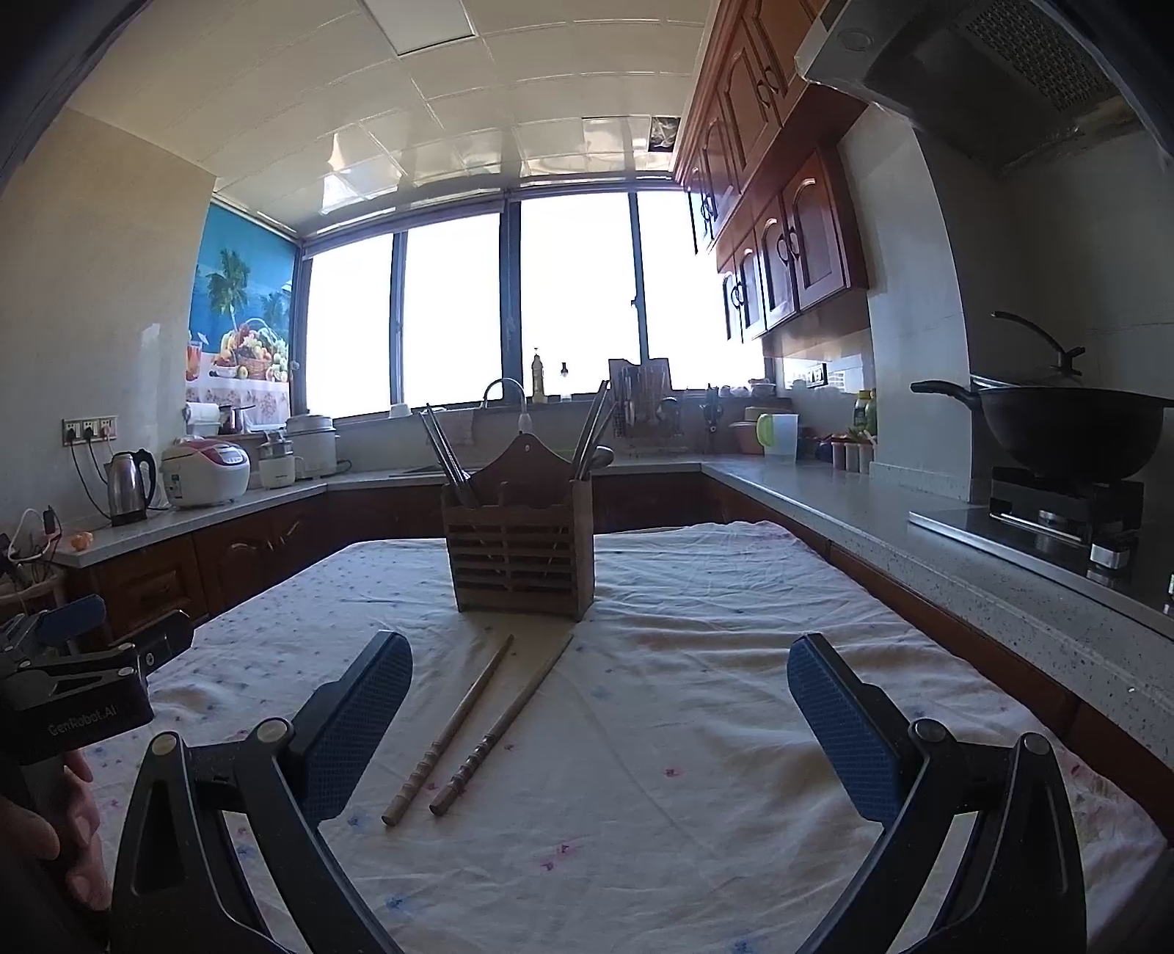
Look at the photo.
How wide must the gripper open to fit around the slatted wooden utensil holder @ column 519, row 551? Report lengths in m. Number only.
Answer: 0.156
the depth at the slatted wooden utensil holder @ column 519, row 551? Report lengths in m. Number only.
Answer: 0.442
